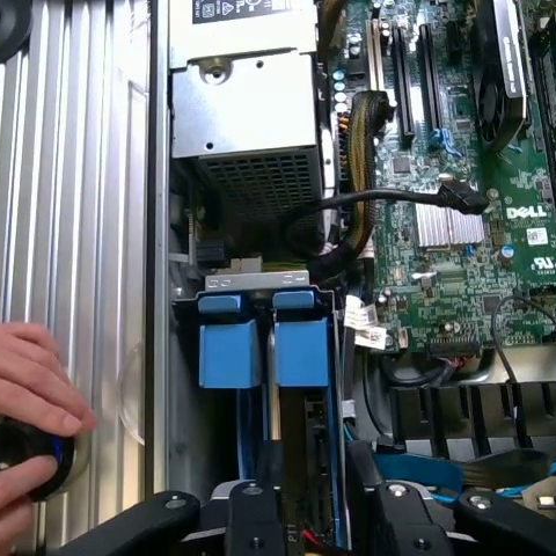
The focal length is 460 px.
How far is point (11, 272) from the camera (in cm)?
39.1
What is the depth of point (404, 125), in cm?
33.3
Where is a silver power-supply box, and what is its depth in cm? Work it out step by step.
Location: (243, 93)
Opposite edges: (173, 112), (316, 109)
Size in the image = √((316 − 173)² + (112 − 109)²) = 143 px
Physical size ≈ 6.4 cm
Distance from the camera = focal length × physical size / size in the image = 460 × 6.4 / 143 = 20.6 cm
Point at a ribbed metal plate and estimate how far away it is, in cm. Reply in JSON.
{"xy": [48, 234], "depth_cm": 39.2}
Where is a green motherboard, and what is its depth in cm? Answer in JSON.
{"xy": [447, 269], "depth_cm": 32.1}
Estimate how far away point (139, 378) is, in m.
0.360
